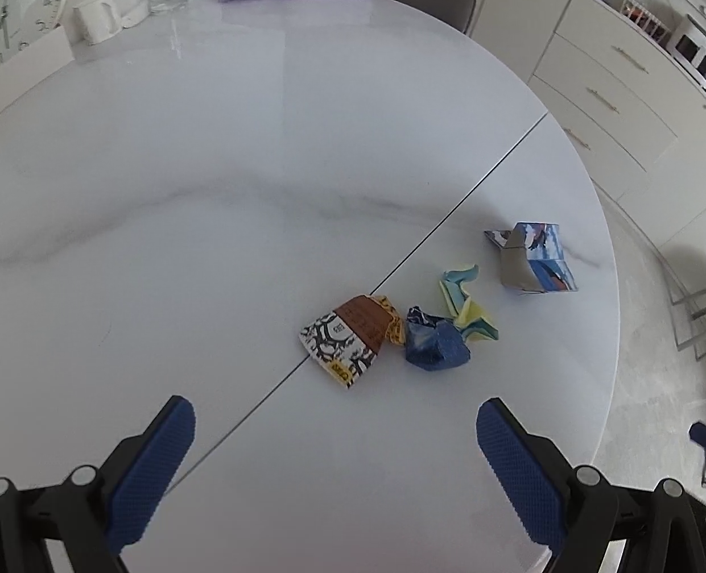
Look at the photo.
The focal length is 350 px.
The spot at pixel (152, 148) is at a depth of 29cm.
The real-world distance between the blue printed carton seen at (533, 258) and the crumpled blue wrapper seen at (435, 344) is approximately 11cm.
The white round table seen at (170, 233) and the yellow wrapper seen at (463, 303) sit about 23cm from each other.
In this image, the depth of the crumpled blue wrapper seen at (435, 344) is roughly 21cm.
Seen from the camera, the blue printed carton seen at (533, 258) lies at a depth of 24cm.
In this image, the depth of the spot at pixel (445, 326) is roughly 22cm.
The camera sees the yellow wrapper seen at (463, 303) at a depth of 23cm.
